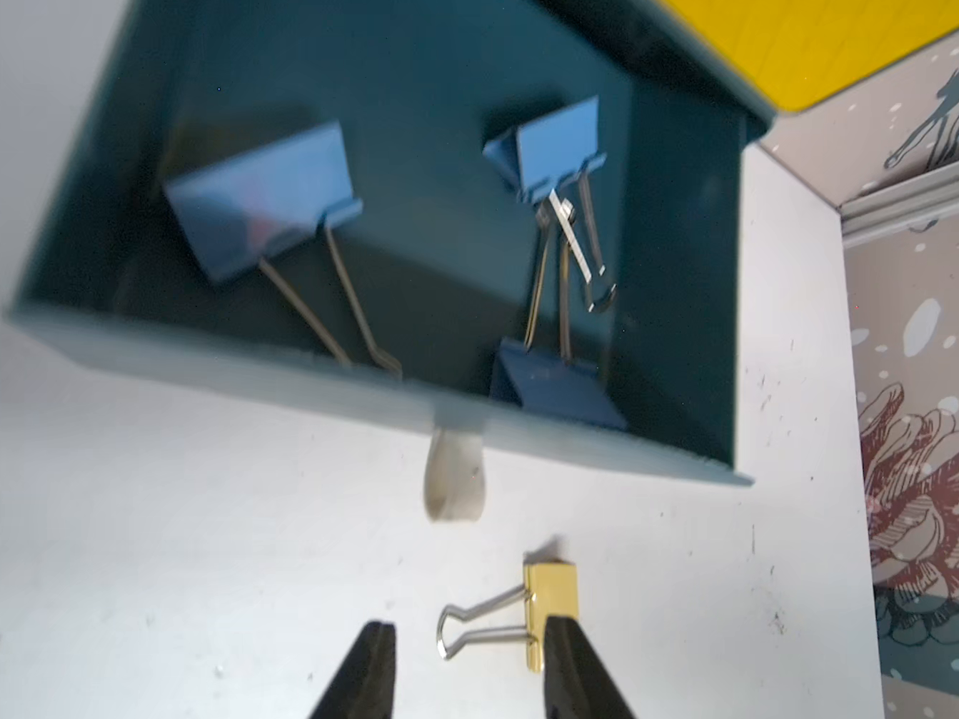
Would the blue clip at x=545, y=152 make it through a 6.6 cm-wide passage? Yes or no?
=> yes
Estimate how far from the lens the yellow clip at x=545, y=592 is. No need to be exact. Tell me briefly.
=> Roughly 26 cm from the viewpoint.
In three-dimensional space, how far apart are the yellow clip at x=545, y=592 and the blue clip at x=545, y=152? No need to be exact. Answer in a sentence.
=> I'd say 21 cm.
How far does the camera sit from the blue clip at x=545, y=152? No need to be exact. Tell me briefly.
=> 19 cm.
